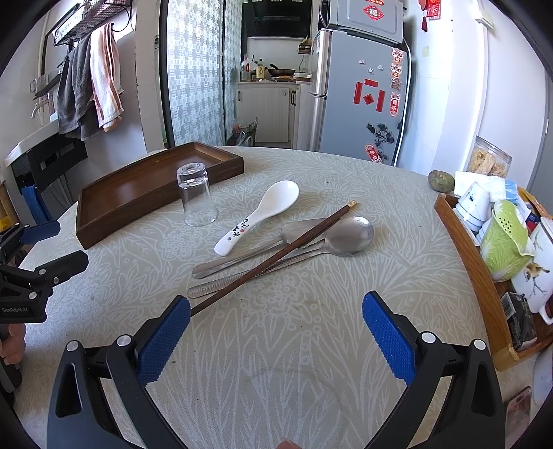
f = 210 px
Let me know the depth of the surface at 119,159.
Around 681 mm.
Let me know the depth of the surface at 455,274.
Around 180 mm.
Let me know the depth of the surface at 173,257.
Around 197 mm.
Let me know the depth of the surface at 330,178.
Around 340 mm.
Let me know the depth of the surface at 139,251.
Around 199 mm.
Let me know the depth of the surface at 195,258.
Around 198 mm.
